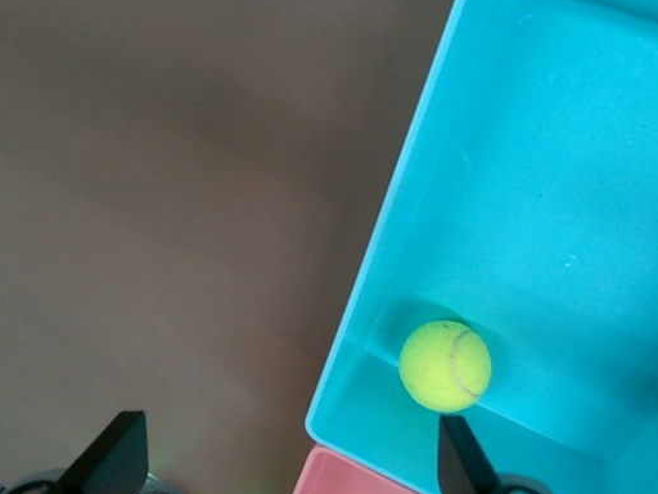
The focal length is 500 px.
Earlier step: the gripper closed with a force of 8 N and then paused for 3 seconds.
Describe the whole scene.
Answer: A yellow-green tennis ball sits in the corner of a bright blue bin on the right, with part of a pink container visible below it. The left side is a plain brown surface with soft shadows, and two black gripper fingers reach in from the bottom edge.
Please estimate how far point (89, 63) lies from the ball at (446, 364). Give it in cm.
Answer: 37.3
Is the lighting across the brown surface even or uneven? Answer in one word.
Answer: Uneven
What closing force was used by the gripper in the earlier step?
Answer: The gripper closed with a force of 8 N.
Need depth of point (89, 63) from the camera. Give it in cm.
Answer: 41.3
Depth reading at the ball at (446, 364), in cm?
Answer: 34.2
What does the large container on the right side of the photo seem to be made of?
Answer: It seems to be made of plastic.
